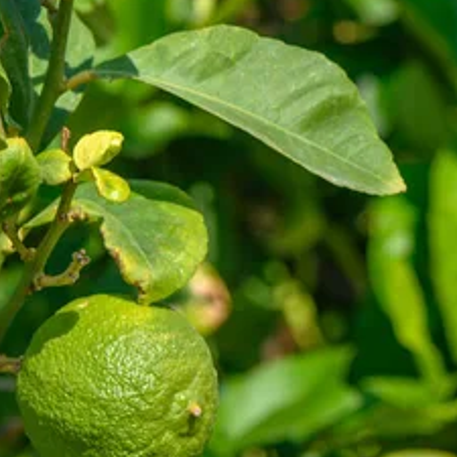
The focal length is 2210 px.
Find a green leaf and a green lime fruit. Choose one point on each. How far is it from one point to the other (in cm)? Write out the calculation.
Green leaf: pixel (273, 100), depth ≈ 63.5 cm
Green lime fruit: pixel (118, 395), depth ≈ 60.9 cm
Difference in the image plane ≈ 9.4 cm
Depth difference = 63.5 - 60.9 = 2.6 cm
Distance = sqrt(difference in the image plane^2 + depth difference^2) = sqrt(9.4^2 + 2.6^2) = 9.8 cm
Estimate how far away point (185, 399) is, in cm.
61.9
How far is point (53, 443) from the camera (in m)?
0.617
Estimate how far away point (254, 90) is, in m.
0.636
